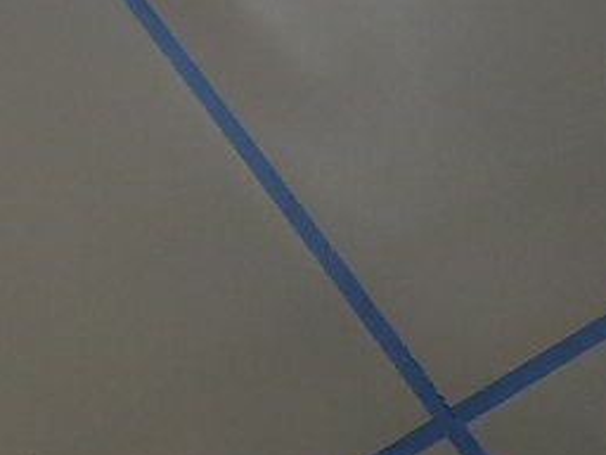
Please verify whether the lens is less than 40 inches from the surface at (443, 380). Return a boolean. True
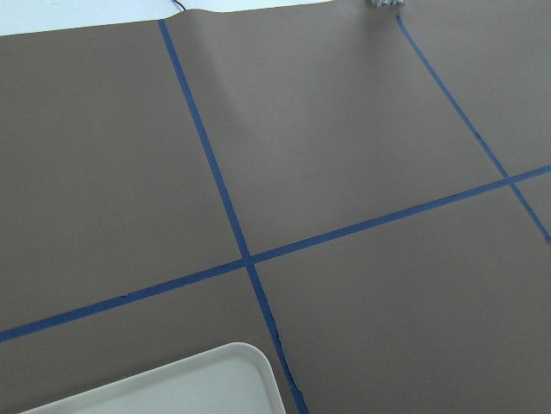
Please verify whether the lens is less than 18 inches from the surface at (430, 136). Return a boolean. False
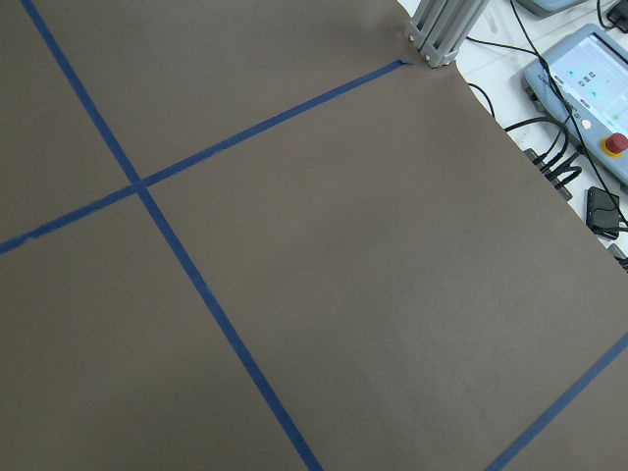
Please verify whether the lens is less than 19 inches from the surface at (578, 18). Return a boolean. False
